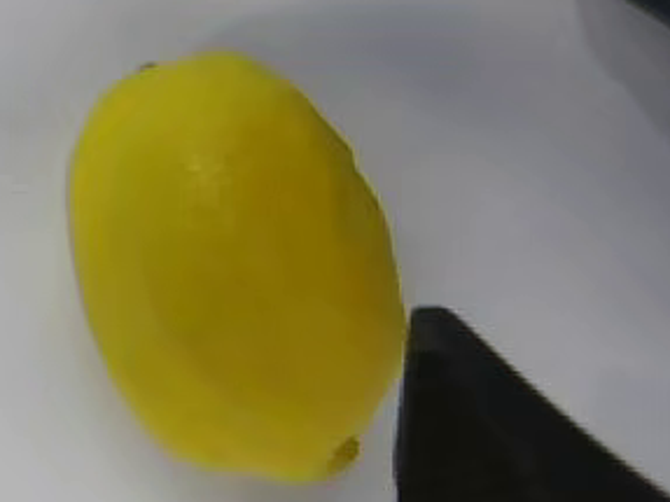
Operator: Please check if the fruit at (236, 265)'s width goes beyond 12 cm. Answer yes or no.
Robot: No.
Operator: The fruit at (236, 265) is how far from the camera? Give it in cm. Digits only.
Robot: 16.8
